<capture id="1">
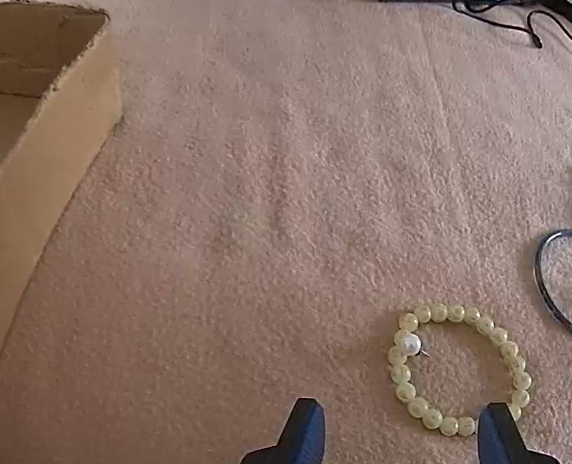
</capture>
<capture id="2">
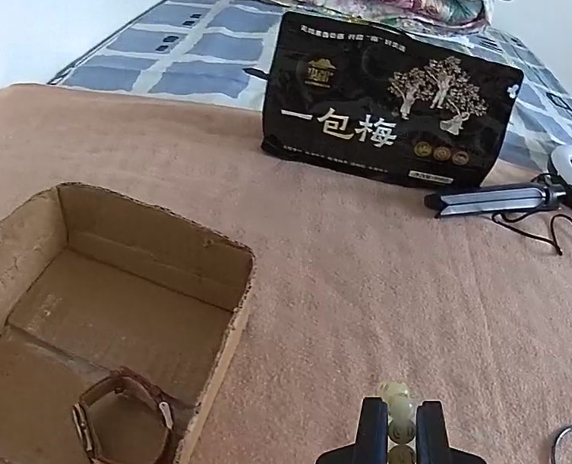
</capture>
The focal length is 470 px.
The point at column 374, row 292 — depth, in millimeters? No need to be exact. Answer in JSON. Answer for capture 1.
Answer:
{"answer_mm": 195}
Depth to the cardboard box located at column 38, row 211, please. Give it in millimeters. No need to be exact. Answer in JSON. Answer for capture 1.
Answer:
{"answer_mm": 180}
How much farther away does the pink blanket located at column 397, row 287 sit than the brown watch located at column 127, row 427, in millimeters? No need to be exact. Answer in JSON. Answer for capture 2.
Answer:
{"answer_mm": 121}
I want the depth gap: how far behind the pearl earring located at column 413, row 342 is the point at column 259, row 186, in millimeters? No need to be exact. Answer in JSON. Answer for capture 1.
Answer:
{"answer_mm": 52}
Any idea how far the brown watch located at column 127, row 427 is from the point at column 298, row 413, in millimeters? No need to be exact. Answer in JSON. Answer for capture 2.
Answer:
{"answer_mm": 105}
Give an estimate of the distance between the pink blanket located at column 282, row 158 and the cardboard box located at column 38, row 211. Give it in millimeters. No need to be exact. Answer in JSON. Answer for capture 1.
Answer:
{"answer_mm": 120}
